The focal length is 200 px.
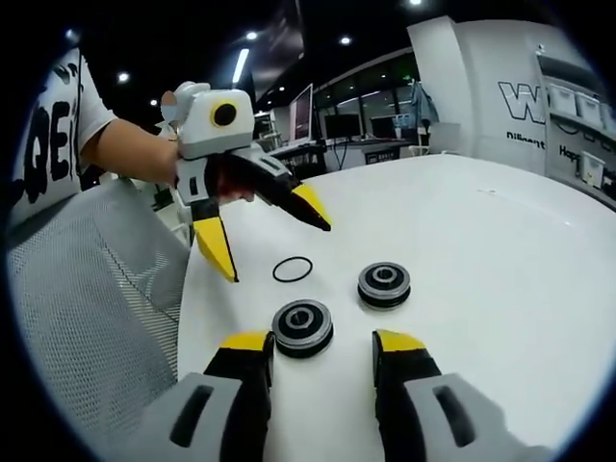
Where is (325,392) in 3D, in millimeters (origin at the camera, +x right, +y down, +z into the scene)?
(6, 93, 95)

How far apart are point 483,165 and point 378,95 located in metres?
3.604

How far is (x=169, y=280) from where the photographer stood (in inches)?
8.83

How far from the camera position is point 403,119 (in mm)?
2208

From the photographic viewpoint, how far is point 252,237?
317 millimetres

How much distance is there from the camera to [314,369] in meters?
0.112

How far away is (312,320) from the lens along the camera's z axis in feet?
0.418

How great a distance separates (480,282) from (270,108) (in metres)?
5.313

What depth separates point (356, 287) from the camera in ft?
0.581

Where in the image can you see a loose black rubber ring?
(293,269)

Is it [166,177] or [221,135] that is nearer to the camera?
[221,135]

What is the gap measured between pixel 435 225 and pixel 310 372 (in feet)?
0.789

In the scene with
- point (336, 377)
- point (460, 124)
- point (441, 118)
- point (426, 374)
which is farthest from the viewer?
point (441, 118)

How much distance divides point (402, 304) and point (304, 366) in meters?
0.089

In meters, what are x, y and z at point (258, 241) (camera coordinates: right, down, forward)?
(-0.088, 0.008, 0.302)

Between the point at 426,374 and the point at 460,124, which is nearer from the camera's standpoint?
the point at 426,374

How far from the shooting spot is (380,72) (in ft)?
9.287

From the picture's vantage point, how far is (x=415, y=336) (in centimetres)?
11.8
